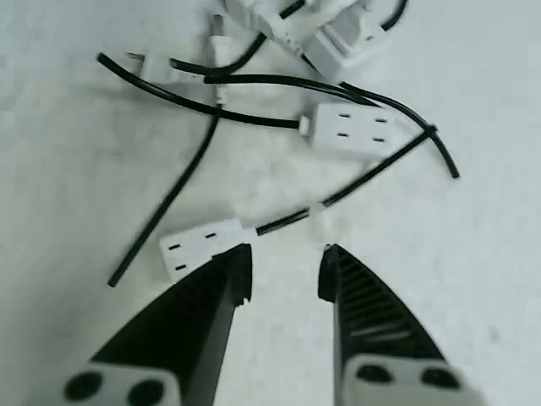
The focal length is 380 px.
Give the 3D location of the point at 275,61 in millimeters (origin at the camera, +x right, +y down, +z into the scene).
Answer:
(-1, -95, 255)

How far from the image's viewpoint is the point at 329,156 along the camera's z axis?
0.24 metres

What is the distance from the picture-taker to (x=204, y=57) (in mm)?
252

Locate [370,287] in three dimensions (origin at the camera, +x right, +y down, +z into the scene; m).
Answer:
(0.027, 0.024, 0.111)

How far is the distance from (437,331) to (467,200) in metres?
0.09

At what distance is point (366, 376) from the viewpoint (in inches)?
2.98

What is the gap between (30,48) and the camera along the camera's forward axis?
248mm

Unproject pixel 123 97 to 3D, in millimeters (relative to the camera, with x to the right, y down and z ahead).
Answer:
(-99, -68, 247)

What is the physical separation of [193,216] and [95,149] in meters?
0.07

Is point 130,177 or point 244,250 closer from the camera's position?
point 244,250

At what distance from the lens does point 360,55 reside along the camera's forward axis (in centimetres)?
23.1

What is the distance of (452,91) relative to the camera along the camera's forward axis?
25.8cm

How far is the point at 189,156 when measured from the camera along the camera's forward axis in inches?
9.61

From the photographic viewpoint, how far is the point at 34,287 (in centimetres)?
23.0

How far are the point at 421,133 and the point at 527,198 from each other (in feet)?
0.27

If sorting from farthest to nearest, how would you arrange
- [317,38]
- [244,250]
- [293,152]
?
[293,152] > [317,38] > [244,250]

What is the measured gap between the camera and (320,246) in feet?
0.79

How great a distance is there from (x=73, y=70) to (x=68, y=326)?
0.16 m

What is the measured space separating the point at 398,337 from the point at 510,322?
0.648 feet

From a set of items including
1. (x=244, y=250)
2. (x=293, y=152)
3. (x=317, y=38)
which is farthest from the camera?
(x=293, y=152)

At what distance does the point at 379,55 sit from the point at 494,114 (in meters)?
0.09

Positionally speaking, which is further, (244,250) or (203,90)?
(203,90)
